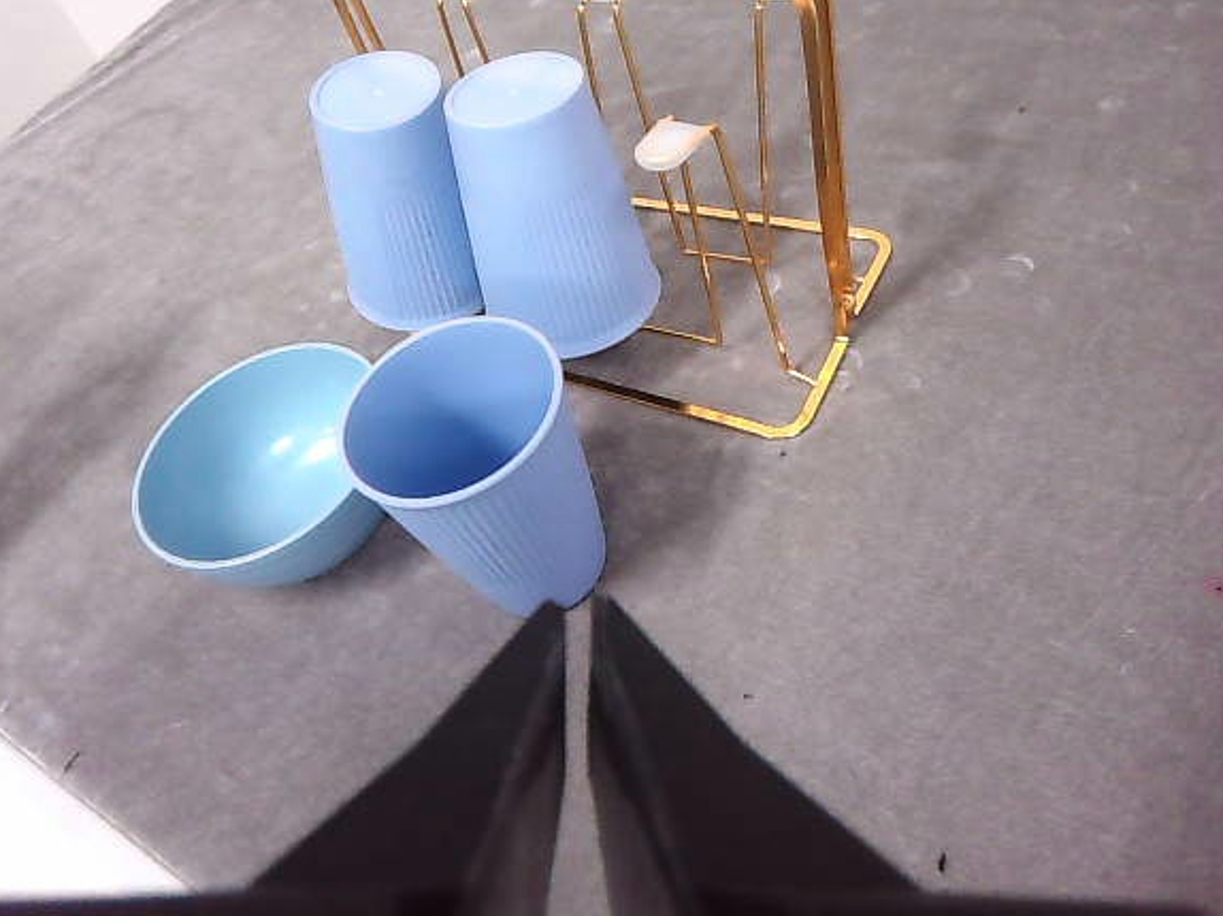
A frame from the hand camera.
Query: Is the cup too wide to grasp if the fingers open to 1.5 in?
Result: Yes.
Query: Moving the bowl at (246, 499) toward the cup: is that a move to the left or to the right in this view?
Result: right
